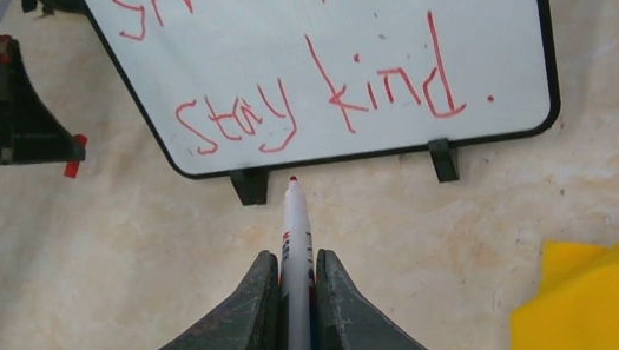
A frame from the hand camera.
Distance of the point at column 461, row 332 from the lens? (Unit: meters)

roughly 0.315 m

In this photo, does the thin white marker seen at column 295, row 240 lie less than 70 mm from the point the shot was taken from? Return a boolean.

false

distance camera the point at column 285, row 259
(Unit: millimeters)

roughly 141 mm

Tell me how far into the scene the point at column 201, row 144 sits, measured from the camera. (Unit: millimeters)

roughly 406 mm

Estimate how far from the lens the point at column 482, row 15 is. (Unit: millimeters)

roughly 280 mm

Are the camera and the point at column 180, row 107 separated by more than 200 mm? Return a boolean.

true

